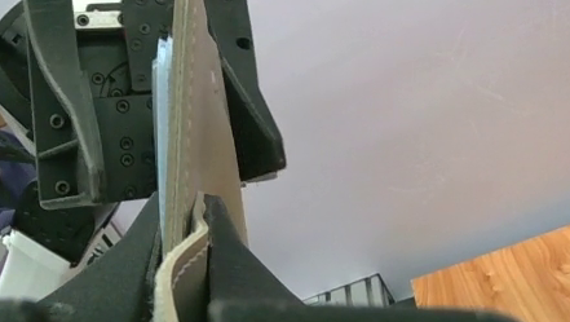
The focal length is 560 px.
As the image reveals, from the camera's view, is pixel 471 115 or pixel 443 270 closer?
pixel 471 115

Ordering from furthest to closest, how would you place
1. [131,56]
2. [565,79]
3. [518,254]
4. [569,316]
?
1. [518,254]
2. [565,79]
3. [569,316]
4. [131,56]

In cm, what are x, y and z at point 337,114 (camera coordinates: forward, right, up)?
(68.1, 6.1, 5.7)

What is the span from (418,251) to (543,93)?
247 millimetres

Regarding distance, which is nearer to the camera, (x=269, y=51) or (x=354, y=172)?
(x=269, y=51)

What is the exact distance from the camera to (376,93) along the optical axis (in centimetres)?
66.8

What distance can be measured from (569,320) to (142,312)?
0.61 m

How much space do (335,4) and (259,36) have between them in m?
0.09

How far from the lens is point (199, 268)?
3.64 inches

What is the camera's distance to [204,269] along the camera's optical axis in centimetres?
9.3

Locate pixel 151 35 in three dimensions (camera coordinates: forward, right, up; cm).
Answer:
(25.3, -6.3, 5.9)

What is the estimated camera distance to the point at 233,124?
219 millimetres

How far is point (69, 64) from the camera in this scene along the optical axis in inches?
8.52

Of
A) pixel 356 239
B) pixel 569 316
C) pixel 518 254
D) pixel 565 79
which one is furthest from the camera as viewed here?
pixel 356 239

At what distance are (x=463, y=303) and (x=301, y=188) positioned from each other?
228 millimetres

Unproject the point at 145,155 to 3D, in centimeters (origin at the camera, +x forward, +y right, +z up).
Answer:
(23.3, -6.0, 0.2)

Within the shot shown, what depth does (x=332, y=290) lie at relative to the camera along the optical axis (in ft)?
2.62

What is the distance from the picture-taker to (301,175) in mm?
721

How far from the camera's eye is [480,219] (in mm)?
731

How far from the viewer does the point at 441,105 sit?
67.1 cm

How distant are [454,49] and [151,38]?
1.529 ft

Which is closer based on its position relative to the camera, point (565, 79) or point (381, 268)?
point (565, 79)

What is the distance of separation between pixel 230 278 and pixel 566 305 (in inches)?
23.84
